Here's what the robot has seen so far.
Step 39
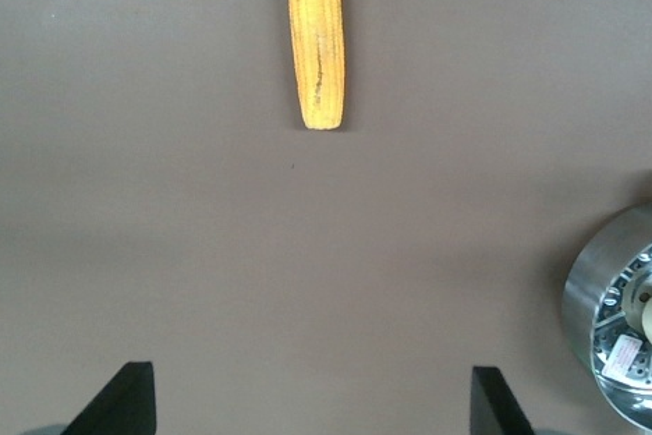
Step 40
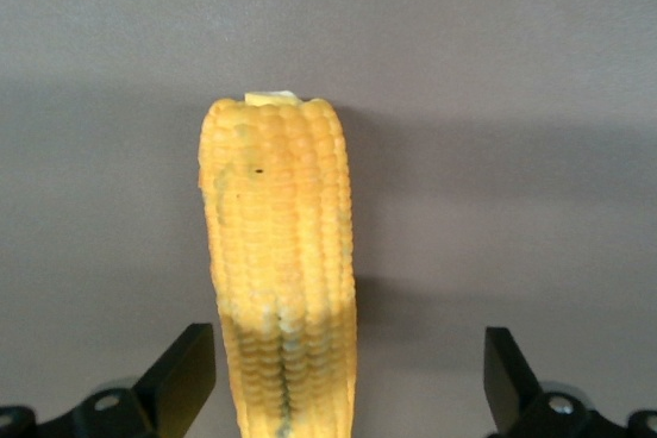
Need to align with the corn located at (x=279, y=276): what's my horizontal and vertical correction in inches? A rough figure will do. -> Left: 1 inch, up: 1 inch
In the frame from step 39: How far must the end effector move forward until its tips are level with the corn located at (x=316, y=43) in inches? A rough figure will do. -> Approx. 13 inches
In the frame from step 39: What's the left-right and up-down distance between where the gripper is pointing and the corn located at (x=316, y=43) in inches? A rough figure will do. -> Left: 1 inch, up: 6 inches
